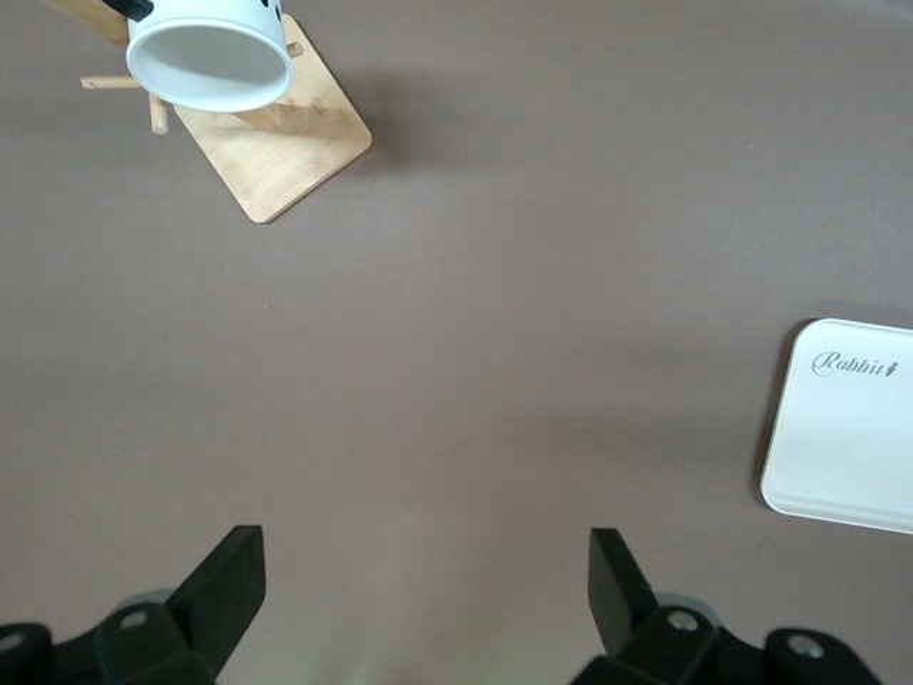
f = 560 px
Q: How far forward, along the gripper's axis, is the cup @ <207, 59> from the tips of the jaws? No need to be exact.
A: about 0.22 metres
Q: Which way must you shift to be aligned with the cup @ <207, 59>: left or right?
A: left
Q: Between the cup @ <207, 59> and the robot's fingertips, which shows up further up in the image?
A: the cup @ <207, 59>
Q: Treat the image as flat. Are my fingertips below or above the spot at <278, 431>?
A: below
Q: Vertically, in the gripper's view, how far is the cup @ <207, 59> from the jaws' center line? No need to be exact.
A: 0.24 metres up
